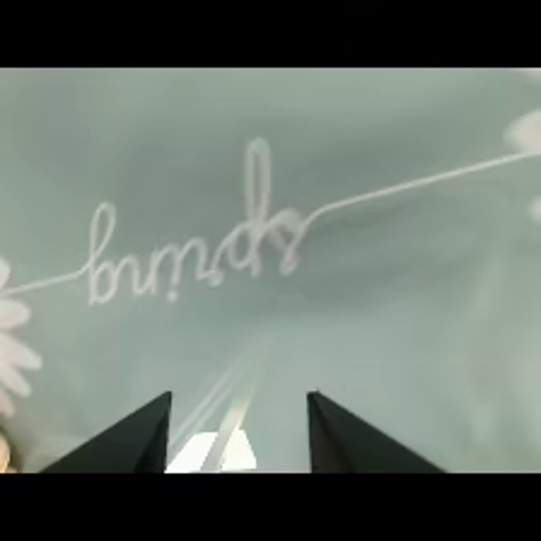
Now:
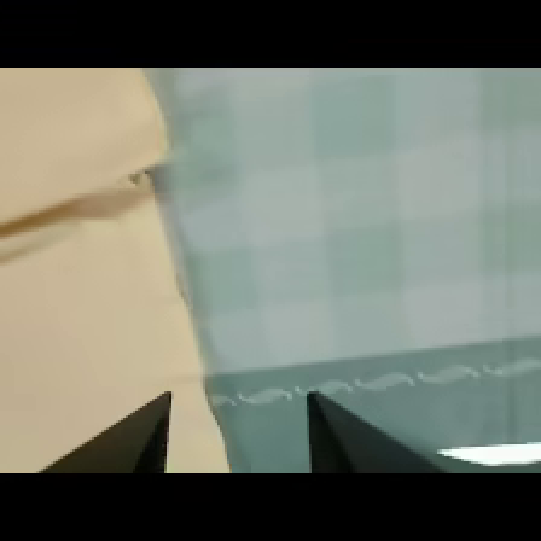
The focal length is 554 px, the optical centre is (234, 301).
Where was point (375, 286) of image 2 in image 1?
out of view
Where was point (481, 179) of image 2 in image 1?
out of view
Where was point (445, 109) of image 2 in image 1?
out of view
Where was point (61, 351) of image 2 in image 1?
out of view
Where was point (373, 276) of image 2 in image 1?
out of view
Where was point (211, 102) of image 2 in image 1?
out of view
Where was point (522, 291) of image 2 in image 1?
out of view
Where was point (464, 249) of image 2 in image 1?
out of view
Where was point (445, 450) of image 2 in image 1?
out of view
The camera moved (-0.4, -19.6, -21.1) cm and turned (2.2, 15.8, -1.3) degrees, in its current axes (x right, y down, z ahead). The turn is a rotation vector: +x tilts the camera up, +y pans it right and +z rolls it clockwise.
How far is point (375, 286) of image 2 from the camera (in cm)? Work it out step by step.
Match in image 1: out of view, so can't triangulate
Depth ≈ 32.4 cm
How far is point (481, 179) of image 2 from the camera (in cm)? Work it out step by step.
Match in image 1: out of view, so can't triangulate
Depth ≈ 29.8 cm
